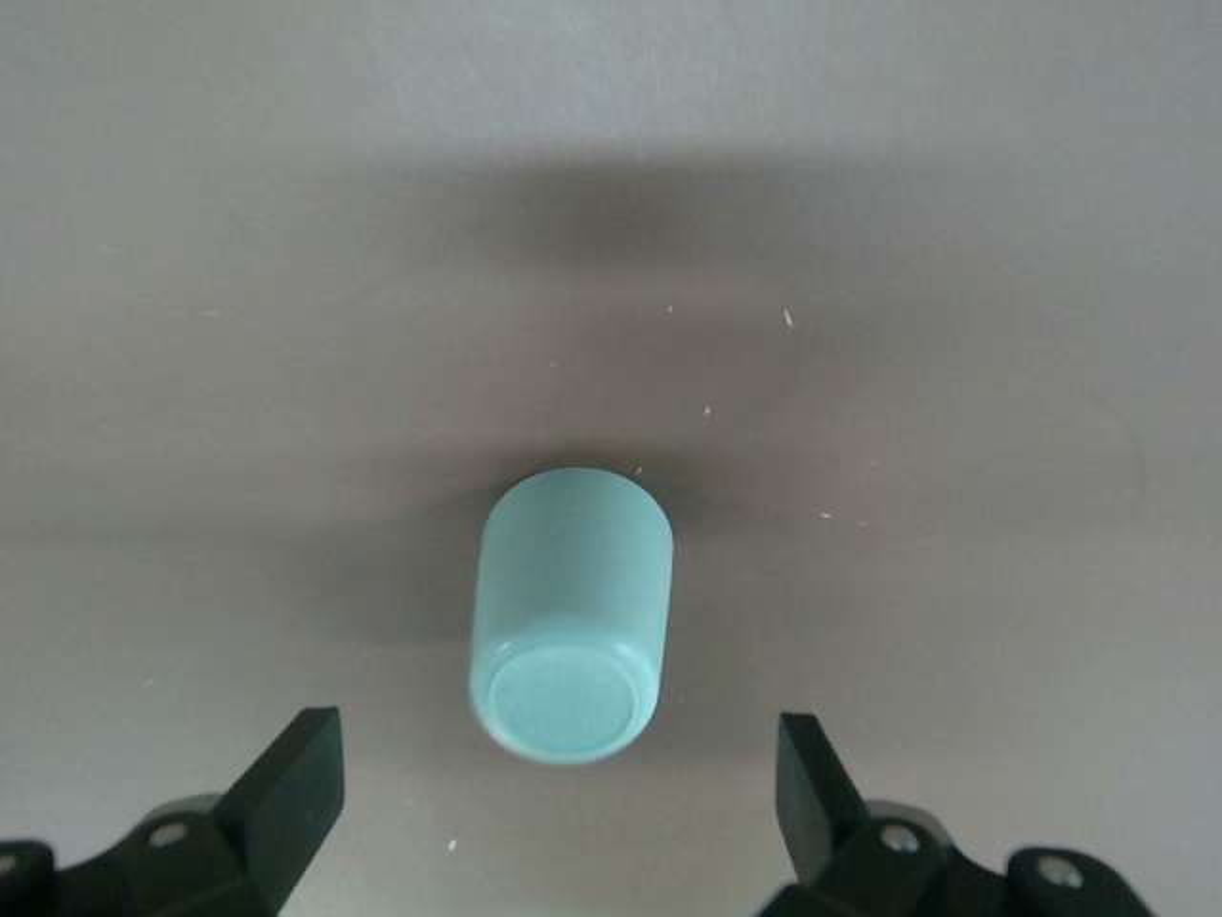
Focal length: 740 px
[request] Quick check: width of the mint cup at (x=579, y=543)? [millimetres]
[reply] 61 millimetres
